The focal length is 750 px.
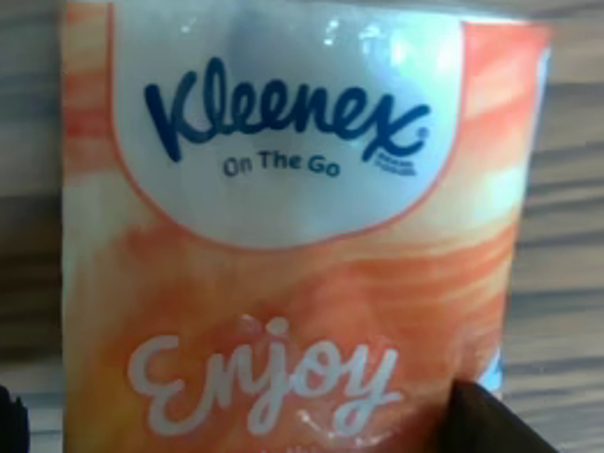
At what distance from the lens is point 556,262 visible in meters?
0.116

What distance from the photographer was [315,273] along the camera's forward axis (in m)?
0.080

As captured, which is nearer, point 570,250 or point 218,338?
point 218,338

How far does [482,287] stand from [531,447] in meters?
0.018

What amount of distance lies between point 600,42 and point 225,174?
62 mm

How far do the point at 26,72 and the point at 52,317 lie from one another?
0.035 meters

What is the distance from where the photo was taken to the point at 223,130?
75mm

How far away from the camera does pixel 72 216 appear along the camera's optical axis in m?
0.079

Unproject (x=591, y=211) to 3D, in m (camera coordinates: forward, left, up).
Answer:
(0.114, -0.042, 0.002)

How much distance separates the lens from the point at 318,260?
0.080m

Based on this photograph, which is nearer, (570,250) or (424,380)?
(424,380)

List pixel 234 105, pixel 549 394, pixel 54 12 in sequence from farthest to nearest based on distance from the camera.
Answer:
pixel 549 394
pixel 54 12
pixel 234 105

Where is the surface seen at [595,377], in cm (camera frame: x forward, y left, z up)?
(12.2, -4.4, -2.3)

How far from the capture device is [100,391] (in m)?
0.082

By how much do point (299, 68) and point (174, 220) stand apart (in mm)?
20

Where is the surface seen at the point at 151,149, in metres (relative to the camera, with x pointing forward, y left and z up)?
(0.075, 0.015, 0.008)

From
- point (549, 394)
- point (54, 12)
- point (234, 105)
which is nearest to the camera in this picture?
point (234, 105)

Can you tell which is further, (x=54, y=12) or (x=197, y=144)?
(x=54, y=12)

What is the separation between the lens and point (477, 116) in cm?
8.2

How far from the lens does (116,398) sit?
0.268 feet

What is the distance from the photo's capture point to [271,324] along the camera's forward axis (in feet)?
0.264

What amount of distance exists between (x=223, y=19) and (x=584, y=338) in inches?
3.05
